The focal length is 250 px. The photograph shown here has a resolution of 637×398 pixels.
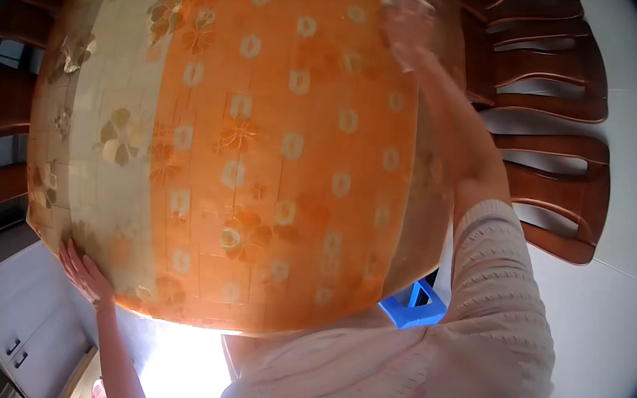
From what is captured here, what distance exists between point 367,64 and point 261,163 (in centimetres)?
23.1

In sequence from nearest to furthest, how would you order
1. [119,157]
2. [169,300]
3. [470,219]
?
[470,219], [119,157], [169,300]

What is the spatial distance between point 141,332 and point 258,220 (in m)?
1.44

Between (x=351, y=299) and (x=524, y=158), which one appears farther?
(x=524, y=158)

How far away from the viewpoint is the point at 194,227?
33.5cm

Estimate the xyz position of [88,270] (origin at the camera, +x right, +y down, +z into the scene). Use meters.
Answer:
(-0.402, 0.127, 0.290)

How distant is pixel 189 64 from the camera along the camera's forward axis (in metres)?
0.30

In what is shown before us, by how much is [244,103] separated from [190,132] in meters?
0.09

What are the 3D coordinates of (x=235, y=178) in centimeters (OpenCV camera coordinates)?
(-11.6, -2.9, 33.9)

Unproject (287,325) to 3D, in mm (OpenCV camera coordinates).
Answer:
(-52, 222, 402)

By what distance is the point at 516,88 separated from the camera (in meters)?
0.76

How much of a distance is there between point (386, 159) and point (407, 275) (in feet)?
0.71

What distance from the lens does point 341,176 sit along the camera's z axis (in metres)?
0.38

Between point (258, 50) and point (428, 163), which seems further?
point (428, 163)

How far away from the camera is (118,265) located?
1.020 ft

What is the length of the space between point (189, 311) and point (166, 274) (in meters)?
0.08

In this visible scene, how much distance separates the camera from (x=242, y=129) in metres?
0.33

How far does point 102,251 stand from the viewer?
0.30m

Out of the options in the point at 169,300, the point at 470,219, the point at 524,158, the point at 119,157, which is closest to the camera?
the point at 470,219

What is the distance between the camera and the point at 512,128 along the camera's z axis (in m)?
0.77

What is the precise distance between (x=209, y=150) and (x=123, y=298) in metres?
0.32

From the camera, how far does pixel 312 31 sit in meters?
0.33

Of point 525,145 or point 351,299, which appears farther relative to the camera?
point 525,145
